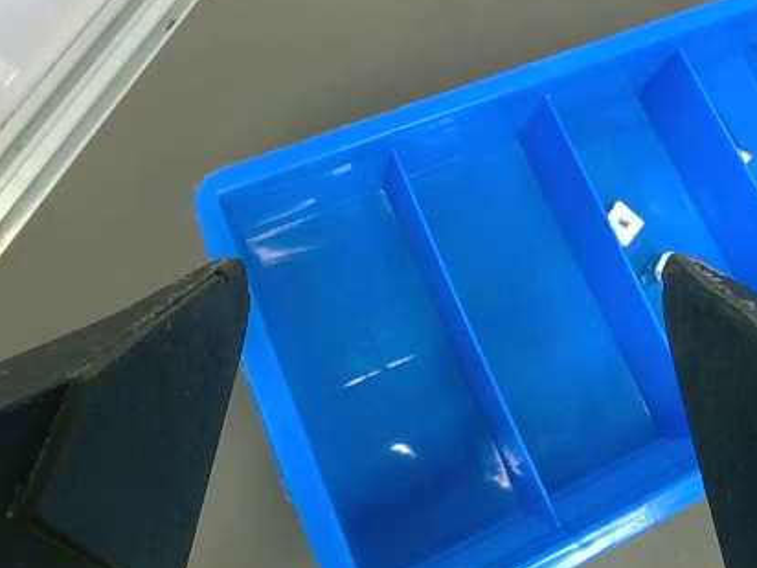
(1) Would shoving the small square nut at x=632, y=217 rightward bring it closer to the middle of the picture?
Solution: no
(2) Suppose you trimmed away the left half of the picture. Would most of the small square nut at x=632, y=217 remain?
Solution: yes
